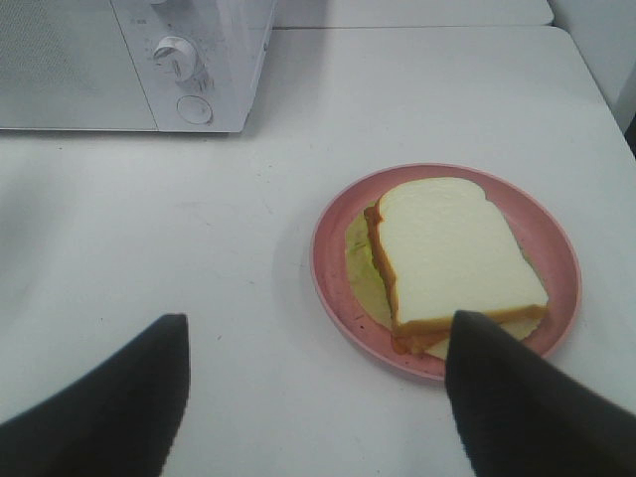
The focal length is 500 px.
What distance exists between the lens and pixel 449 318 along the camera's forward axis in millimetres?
344

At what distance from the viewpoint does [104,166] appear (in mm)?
530

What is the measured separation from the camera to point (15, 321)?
0.41 metres

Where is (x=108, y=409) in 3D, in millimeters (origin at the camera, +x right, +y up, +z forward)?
(-32, -29, 77)

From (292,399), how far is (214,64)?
30.6cm

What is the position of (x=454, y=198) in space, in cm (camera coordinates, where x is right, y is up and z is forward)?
(11.3, 1.7, 40.9)

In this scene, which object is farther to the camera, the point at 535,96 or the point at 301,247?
the point at 535,96

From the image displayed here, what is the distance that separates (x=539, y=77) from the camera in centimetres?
60.5

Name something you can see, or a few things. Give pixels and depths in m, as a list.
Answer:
- round pink plate (333, 234): 0.434 m
- sandwich (452, 249): 0.375 m

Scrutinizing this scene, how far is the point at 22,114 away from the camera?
53.1cm

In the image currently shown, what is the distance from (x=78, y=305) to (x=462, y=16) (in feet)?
2.02

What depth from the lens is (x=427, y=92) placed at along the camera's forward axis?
59.3cm

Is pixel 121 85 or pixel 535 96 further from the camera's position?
pixel 535 96

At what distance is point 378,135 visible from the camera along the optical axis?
1.787 ft

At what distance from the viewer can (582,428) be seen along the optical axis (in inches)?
2.77

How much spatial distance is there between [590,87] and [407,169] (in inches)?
11.27

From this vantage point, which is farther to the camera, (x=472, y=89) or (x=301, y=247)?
(x=472, y=89)

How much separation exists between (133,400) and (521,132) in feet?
1.75
